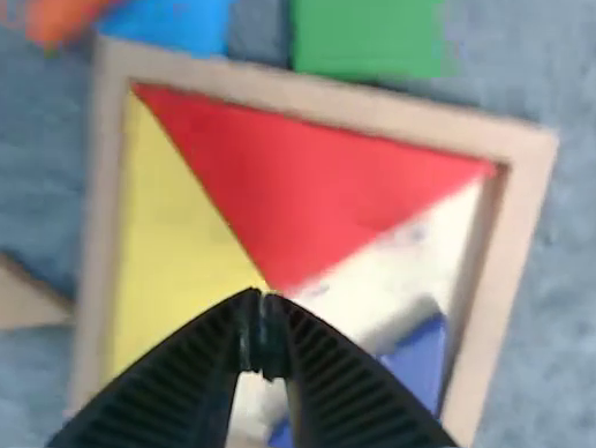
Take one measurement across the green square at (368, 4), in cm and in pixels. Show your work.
Physical size ≈ 3.6 cm
Edge pixels: (291, 4), (440, 4)
Size in the image = 440 - 291 = 149 px
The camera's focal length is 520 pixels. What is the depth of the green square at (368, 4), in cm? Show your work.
Distance from the camera = focal length · physical size / size in the image = 520 · 3.6 / 149 = 12.6 cm
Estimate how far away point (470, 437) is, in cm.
14.6
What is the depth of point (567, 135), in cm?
13.5
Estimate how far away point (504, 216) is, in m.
0.134
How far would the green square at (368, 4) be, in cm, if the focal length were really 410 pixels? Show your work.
Distance from the camera = focal length · physical size / size in the image = 410 · 3.6 / 149 = 9.9 cm
